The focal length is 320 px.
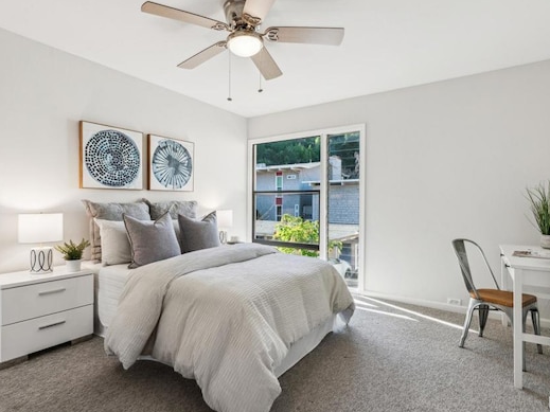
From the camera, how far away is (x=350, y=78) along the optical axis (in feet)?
11.5

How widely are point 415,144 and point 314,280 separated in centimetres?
221

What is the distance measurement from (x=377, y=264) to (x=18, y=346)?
11.8ft

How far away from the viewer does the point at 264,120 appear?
195 inches

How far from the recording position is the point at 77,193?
3.02m

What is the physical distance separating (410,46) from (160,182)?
2.95 metres

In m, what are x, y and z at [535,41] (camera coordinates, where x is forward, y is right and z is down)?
(2.72, 2.22, -1.40)

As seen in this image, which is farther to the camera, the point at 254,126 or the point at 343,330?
the point at 254,126

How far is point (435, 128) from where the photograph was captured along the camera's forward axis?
3605 millimetres

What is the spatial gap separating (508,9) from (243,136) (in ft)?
11.6

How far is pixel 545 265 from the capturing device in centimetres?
208

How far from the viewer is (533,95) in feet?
10.2

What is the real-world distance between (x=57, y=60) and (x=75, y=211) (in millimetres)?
1386

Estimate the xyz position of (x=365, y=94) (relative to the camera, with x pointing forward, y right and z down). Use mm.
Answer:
(4025, 1141, -1415)

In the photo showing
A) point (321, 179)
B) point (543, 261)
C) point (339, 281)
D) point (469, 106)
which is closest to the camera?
point (543, 261)

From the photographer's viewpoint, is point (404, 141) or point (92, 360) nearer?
point (92, 360)

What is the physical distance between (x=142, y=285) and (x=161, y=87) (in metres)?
2.57

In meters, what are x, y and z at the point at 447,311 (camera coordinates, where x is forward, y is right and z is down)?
(3.50, 1.88, 1.15)

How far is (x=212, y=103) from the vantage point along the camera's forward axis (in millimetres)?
4377

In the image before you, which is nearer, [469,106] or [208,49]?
[208,49]

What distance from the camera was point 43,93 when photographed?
2.76 metres

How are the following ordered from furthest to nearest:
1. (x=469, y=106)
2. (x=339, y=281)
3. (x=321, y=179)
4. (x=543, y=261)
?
1. (x=321, y=179)
2. (x=469, y=106)
3. (x=339, y=281)
4. (x=543, y=261)

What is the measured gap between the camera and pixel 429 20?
240 cm
